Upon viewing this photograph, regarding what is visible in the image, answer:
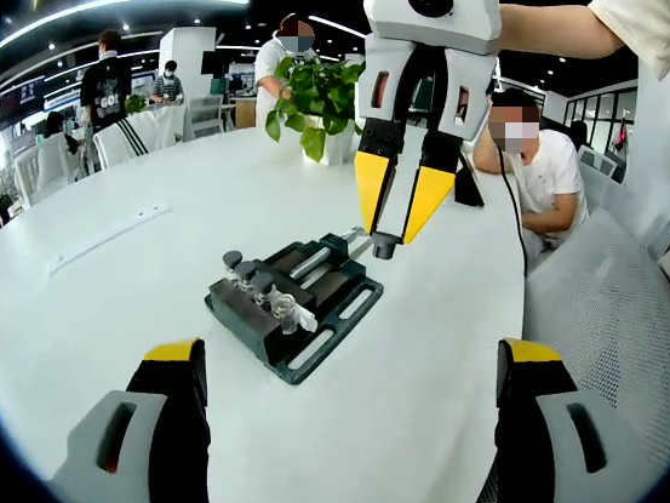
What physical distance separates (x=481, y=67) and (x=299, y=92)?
55.6cm

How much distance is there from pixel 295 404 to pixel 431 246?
0.29 metres

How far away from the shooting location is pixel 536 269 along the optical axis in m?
0.30

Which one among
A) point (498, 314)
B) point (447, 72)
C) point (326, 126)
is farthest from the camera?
point (326, 126)

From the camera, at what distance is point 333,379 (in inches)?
7.70

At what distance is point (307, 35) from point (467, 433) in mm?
1808

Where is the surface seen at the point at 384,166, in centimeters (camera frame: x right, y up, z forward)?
(2.8, 4.8, 13.8)

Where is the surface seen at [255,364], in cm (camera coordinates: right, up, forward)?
(-7.0, -9.9, 20.1)

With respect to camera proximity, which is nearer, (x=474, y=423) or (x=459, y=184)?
(x=474, y=423)

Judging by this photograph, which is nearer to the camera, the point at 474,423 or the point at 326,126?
the point at 474,423

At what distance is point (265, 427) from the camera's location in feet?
0.51

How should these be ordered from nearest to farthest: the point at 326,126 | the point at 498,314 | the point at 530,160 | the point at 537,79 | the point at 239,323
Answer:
1. the point at 239,323
2. the point at 498,314
3. the point at 326,126
4. the point at 530,160
5. the point at 537,79

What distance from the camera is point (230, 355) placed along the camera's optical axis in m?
0.20

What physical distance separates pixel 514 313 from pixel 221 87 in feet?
13.79

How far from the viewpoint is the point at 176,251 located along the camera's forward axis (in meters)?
0.32

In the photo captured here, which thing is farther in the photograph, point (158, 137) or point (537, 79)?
point (537, 79)

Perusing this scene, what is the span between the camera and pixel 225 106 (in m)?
2.79

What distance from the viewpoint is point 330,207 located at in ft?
1.47

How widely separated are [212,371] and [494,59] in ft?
1.03

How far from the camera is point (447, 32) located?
0.09 meters

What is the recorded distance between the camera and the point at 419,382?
0.634 feet

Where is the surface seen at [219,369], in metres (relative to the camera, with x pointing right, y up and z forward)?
(-0.101, -0.104, 0.191)

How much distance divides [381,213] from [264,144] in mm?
827
